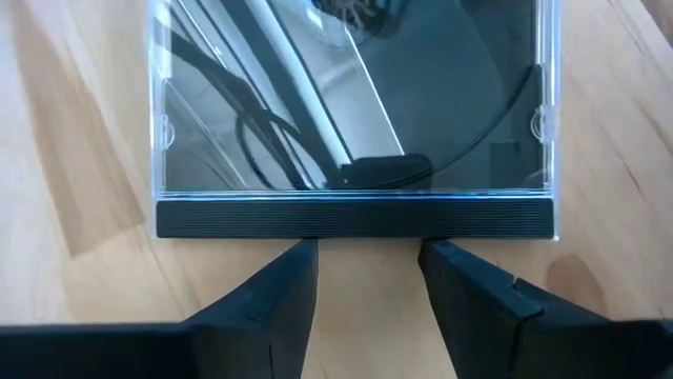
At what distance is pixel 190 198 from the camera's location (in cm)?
10.3

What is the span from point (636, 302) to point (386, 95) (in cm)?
9.7

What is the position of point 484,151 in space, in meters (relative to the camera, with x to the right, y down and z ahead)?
(0.042, -0.012, 0.102)

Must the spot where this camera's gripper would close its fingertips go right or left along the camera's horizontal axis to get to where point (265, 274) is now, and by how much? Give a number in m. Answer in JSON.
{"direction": "left", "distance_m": 0.028}

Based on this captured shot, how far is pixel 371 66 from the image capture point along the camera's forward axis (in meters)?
0.103

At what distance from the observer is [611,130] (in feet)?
0.333

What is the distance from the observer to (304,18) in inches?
4.11

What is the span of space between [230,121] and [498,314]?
0.088 meters

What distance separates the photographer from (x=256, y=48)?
10.5cm

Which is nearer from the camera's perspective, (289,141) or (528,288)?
(528,288)

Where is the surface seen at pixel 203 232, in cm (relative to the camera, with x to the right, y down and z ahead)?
(-4.1, 1.2, 10.0)

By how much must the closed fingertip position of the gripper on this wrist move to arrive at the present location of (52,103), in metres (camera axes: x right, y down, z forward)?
(-0.105, -0.047, 0.001)

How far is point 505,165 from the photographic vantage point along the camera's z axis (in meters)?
0.101

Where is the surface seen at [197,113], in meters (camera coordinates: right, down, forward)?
(-0.045, -0.024, 0.105)

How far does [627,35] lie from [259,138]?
0.116 m

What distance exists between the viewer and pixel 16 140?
11.0 centimetres

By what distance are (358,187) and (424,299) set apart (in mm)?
43

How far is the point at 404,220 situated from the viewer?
99mm

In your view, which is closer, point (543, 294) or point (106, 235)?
point (543, 294)

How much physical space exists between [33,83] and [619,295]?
0.196 m

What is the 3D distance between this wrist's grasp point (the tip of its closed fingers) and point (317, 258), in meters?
0.020

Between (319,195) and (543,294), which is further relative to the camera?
(319,195)

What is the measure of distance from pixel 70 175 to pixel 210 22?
0.219 feet

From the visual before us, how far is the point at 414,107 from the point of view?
10.3 cm
